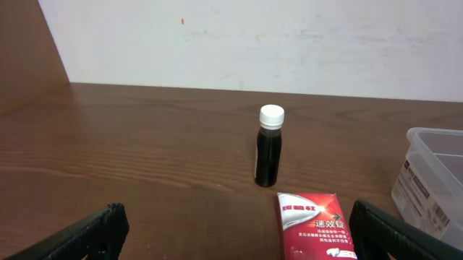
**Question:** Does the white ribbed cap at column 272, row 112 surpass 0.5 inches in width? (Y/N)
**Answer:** Y

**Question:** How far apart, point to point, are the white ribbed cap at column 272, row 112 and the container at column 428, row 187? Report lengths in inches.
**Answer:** about 7.1 inches

